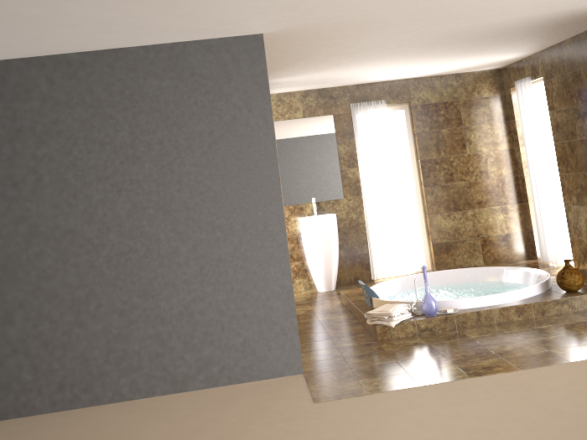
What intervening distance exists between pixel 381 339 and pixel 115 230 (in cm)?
233

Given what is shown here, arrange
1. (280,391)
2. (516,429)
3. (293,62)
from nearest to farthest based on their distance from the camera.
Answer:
(516,429) → (280,391) → (293,62)

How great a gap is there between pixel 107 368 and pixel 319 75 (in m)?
4.06

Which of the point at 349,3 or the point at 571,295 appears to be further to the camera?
the point at 571,295

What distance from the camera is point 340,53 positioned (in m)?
6.65

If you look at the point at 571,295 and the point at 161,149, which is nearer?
the point at 161,149

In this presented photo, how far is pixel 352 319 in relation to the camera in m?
7.15

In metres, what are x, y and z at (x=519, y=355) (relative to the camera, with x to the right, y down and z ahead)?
(1.55, 0.91, 5.18)

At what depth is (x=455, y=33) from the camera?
20.7 feet

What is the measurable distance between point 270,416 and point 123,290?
1.46 meters

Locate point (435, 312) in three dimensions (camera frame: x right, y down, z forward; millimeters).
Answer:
(1174, 741, 6201)

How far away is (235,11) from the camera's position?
454cm

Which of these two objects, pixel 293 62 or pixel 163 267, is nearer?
pixel 163 267

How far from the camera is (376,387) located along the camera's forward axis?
4.90 metres

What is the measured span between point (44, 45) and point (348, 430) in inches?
124

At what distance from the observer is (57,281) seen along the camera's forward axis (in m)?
5.30

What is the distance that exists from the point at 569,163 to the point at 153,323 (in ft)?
16.3

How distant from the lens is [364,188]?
30.4 feet

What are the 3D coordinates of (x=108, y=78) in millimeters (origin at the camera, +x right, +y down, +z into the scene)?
(-1363, -1037, 5259)

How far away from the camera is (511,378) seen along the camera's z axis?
15.5 ft

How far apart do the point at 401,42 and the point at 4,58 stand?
337 cm

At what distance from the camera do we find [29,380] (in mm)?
5318

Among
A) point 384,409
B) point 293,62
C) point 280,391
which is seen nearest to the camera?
point 384,409
